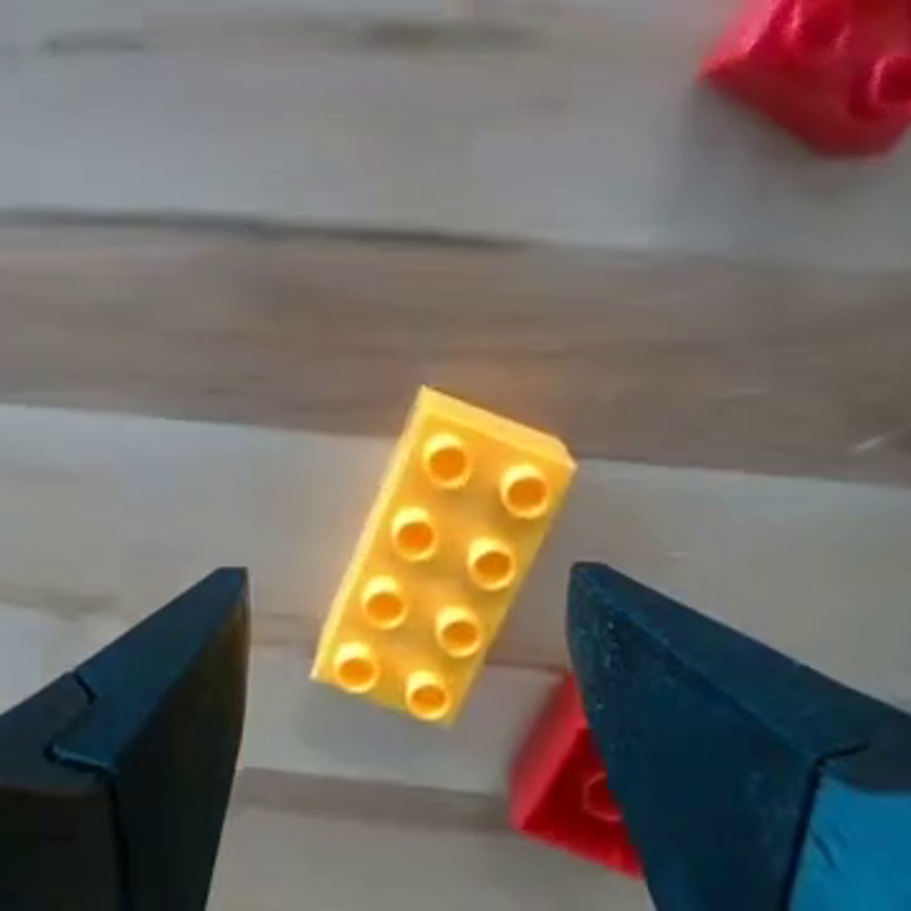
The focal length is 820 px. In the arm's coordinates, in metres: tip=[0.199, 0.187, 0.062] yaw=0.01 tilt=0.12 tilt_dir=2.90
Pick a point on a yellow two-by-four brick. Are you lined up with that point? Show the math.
Yellow two-by-four brick: pixel (479, 477)
Where the gripper would land: (424, 468)
Offset right in the image ≈ 0.010 m
Offset up in the image ≈ -0.001 m
Image right, in the arm's axes = (cos(yaw), sin(yaw)) = (cos(0.01), sin(0.01)) = (1.000, 0.010)
Image up, in the arm's axes = (-sin(yaw), cos(yaw)) = (-0.010, 1.000)
Move = offset right × image right + offset up × image up = 0.010 × (1.000, 0.010) + (-0.001) × (-0.010, 1.000) = (0.010, -0.001) m
Goal = tip + move = (0.199, 0.187) + (0.010, -0.001) = (0.209, 0.186) m
Length of the move = √(0.010² + (-0.001)²) = 0.010 m
Lined up (within 0.02 m)? 0.010 < 0.02, so yes
